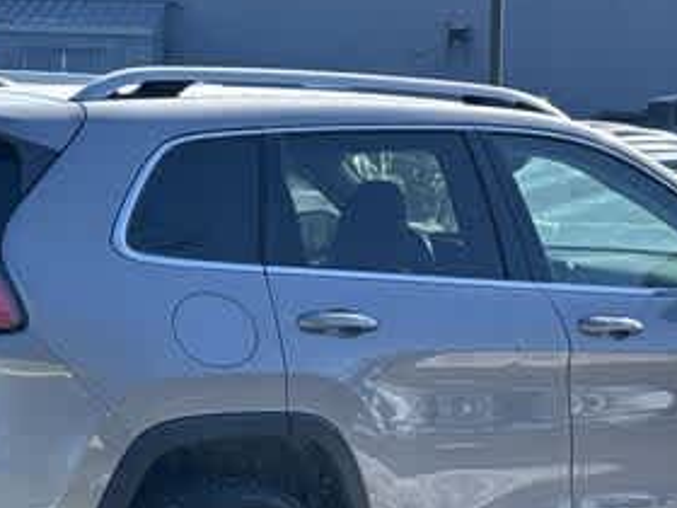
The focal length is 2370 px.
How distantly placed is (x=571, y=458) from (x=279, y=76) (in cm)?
150

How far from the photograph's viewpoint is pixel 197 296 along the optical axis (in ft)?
19.5

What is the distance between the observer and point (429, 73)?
51095mm

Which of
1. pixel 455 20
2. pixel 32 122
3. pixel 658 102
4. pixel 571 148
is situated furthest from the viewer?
pixel 455 20

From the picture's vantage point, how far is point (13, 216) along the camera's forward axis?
5.74m

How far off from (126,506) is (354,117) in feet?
4.57

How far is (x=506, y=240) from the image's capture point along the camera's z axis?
22.2ft

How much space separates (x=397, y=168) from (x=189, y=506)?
1.28m

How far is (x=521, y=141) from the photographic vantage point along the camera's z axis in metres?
6.99

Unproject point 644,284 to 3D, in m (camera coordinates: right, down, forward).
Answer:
(0.92, 0.09, 7.11)

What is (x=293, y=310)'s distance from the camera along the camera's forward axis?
20.1 ft

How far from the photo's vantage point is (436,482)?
6.39 metres

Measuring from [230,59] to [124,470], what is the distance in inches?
1797

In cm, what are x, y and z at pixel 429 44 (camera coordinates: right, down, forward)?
(193, -445, 5061)

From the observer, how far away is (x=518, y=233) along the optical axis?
680 centimetres

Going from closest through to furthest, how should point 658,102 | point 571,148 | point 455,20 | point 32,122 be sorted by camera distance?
point 32,122, point 571,148, point 658,102, point 455,20

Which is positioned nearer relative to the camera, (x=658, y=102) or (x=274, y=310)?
(x=274, y=310)

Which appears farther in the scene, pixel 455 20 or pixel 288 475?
pixel 455 20

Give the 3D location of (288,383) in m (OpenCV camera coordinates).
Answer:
(-0.13, 0.33, 6.05)

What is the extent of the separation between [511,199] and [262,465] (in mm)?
1175

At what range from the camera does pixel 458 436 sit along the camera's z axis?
21.1ft

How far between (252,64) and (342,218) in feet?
145
